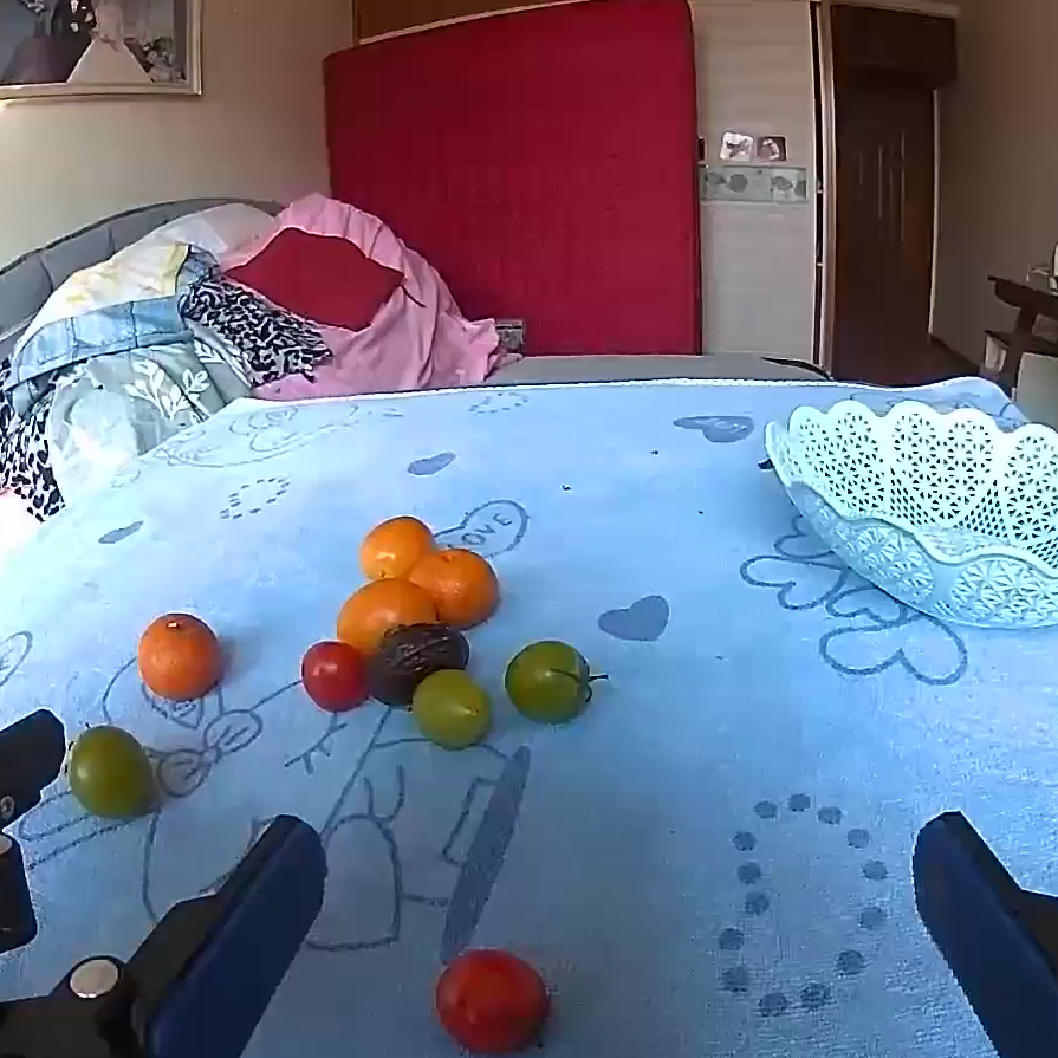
width of the green tomato at (446, 705)?
=> 1.1 in
Depth to the red tomato at (492, 999), please.
=> 6.0 in
the depth at the pale mint lattice basket at (978, 524)?
=> 14.8 in
